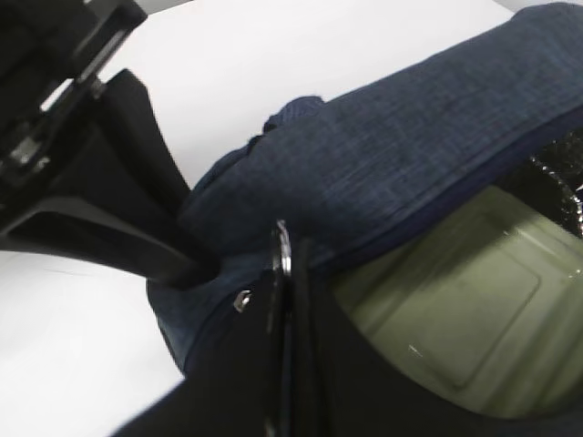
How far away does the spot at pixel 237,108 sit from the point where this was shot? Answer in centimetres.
Around 44.4 cm
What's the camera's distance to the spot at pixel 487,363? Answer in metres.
Around 0.189 m
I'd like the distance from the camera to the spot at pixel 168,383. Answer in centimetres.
Around 29.0 cm
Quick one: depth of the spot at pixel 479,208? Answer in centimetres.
Around 23.7 cm
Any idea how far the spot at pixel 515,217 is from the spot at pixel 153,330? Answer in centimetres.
Around 24.0 cm
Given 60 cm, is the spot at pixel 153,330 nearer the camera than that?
Yes
